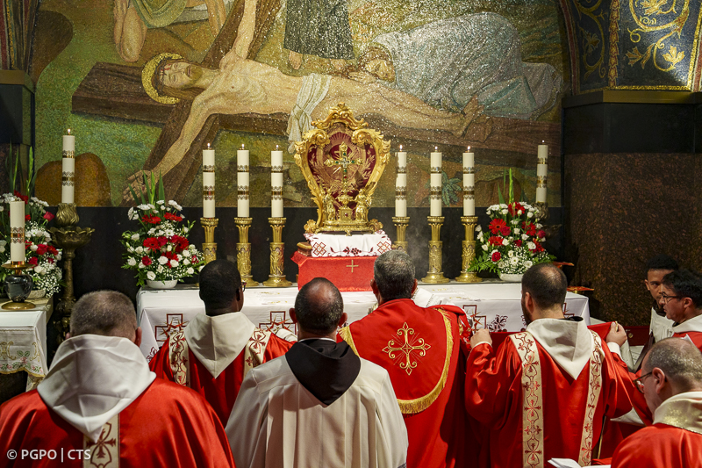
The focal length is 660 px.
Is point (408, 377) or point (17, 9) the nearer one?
point (408, 377)

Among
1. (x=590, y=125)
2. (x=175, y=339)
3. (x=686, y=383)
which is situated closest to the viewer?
(x=686, y=383)

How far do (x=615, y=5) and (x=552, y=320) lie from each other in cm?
513

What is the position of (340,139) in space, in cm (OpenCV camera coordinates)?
(-12, -100, 696)

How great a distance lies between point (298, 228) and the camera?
7434 mm

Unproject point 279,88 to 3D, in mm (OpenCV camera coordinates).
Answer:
(-788, -1605, 7285)

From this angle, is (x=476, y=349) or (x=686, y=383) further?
(x=476, y=349)

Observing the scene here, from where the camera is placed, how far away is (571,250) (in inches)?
307

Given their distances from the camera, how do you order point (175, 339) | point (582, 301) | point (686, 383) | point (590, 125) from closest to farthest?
point (686, 383)
point (175, 339)
point (582, 301)
point (590, 125)

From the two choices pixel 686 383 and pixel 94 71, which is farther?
pixel 94 71

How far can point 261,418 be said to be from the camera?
2.45 m

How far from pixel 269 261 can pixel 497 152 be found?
295cm

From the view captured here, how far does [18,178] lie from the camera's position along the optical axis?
20.9ft

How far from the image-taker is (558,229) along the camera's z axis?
7391 mm

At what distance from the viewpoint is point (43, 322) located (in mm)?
5387

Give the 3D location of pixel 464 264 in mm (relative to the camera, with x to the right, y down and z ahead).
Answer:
(1256, 340, 7309)

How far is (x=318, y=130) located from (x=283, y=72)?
36.7 inches

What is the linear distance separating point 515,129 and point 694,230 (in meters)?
2.24

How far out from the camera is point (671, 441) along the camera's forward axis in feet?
6.75

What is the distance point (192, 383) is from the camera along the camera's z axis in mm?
3047

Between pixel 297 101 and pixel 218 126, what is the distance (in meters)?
0.91

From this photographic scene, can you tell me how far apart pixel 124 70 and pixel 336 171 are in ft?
8.06

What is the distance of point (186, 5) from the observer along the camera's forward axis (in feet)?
23.1
